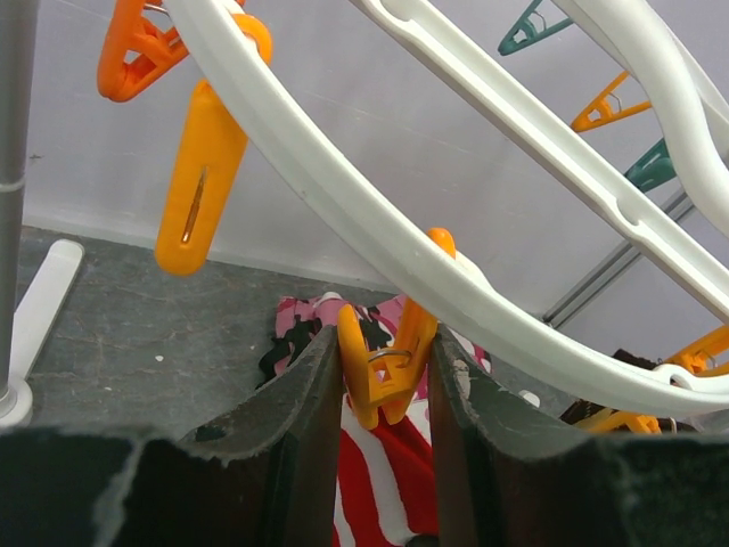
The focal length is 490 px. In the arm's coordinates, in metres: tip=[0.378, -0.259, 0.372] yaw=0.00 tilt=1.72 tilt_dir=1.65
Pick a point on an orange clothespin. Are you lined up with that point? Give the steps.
Orange clothespin: at (386, 359)
Spot straight below the gripper: below the image
Offset right in the image: about -0.004 m
Offset up in the image: about -0.018 m, ignoring height (the point only appears above the landing spot because of the viewpoint)
Image right, in the arm's axes = (cos(yaw), sin(yaw)) = (cos(0.00), sin(0.00)) = (1.000, 0.000)
Image up, in the arm's axes = (-sin(yaw), cos(yaw)) = (0.000, 1.000)
Move = offset right * image right + offset up * image up = -0.004 * (1.000, 0.000) + (-0.018) * (0.000, 1.000) = (-0.004, -0.018) m
Goal = tip + move = (0.378, -0.259) + (-0.004, -0.018) = (0.374, -0.277) m
Length of the move = sqrt((-0.004)^2 + (-0.018)^2) = 0.018 m
Lined up (within 0.02 m)? 0.018 < 0.02, so yes
